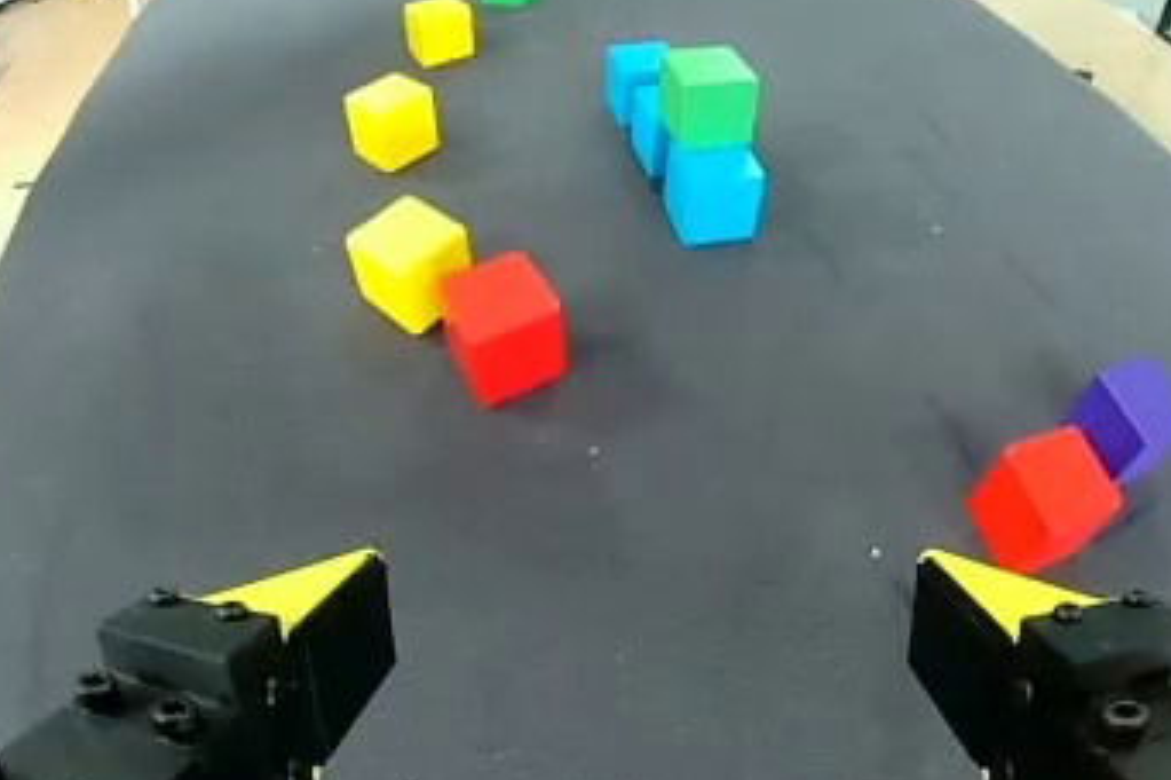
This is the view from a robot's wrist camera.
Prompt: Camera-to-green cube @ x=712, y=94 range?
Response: roughly 0.250 m

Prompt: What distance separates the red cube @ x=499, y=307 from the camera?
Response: roughly 0.206 m

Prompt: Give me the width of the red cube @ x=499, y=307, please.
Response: roughly 0.034 m

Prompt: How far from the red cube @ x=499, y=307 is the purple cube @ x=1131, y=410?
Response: roughly 0.196 m

